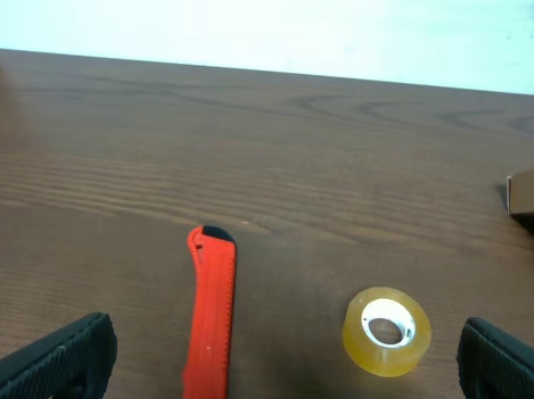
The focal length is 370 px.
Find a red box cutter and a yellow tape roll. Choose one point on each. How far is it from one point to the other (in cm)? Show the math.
Red box cutter: pixel (211, 243), depth ≈ 28.3 cm
Yellow tape roll: pixel (388, 359), depth ≈ 22.3 cm
Offset across the image ≈ 13.5 cm
Depth offset = 28.3 − 22.3 = 6.0 cm
Total distance = √(offset across the image² + depth offset²) = √(13.5² + 6.0²) = 14.8 cm
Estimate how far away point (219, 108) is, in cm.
47.9
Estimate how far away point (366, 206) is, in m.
0.35
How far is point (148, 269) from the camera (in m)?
0.28
